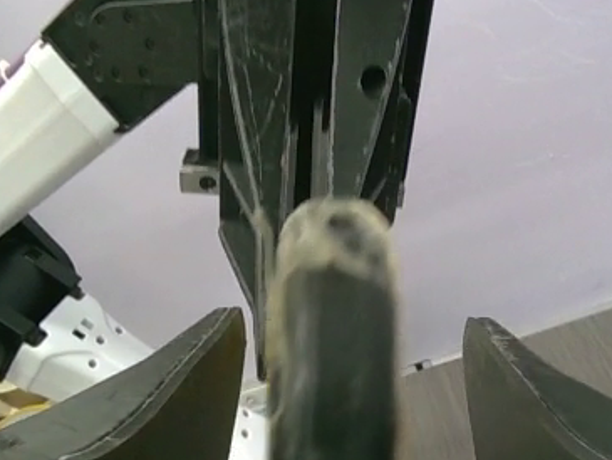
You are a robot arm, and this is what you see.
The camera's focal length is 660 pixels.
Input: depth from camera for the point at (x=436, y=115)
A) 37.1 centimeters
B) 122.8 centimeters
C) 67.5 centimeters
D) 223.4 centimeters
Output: C
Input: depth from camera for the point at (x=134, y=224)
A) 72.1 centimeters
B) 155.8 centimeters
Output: A
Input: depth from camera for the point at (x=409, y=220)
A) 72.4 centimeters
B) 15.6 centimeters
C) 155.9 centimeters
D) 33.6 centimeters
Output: A
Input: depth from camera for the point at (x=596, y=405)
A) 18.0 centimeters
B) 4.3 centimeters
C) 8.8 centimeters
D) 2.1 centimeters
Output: C
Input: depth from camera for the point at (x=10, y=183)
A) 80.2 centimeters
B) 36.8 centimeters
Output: B
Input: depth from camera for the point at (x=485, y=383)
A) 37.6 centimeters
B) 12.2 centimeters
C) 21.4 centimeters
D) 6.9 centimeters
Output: B
